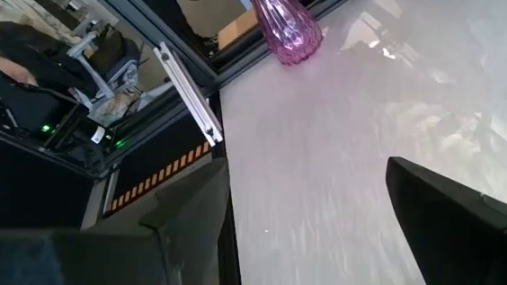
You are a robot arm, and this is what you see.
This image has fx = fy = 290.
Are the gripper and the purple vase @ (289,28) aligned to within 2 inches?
yep
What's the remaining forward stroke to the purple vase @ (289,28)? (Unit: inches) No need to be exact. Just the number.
11
